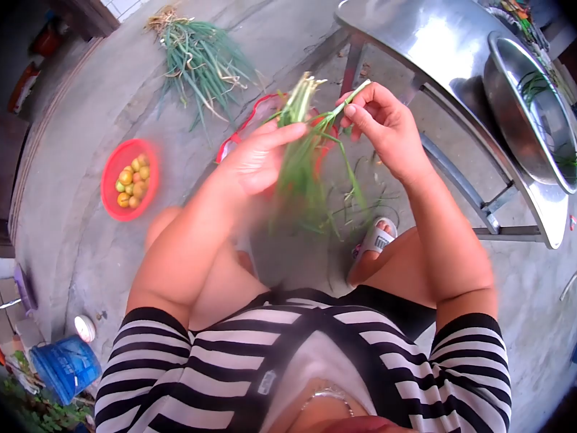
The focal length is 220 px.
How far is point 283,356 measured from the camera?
209mm

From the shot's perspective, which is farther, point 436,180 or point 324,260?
point 324,260

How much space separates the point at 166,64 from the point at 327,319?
0.863 m

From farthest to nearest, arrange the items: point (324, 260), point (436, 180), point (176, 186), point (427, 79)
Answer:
point (324, 260), point (176, 186), point (427, 79), point (436, 180)

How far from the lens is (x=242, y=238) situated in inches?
29.16

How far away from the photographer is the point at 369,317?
0.242m

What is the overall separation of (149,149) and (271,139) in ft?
1.732

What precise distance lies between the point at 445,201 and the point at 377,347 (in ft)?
0.641

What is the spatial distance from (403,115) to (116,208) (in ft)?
2.607

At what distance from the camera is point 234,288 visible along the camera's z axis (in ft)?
1.335

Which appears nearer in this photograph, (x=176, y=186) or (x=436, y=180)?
(x=436, y=180)

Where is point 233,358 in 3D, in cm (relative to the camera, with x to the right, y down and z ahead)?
(-5.8, 14.9, 19.3)

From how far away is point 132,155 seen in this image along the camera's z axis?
600mm

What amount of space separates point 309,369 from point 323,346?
34 mm

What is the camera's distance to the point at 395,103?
8.49 inches

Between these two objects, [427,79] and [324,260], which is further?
[324,260]

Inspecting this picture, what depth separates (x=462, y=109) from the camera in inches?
10.42

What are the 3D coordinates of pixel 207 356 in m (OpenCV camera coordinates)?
(-0.083, 0.144, 0.184)

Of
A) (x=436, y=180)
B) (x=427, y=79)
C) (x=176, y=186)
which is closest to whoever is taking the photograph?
(x=436, y=180)

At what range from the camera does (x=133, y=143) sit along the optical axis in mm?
586

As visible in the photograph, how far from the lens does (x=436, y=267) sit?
275mm

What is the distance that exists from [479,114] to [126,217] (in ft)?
3.173

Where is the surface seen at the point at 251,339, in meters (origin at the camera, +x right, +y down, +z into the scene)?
(-0.042, 0.138, 0.221)
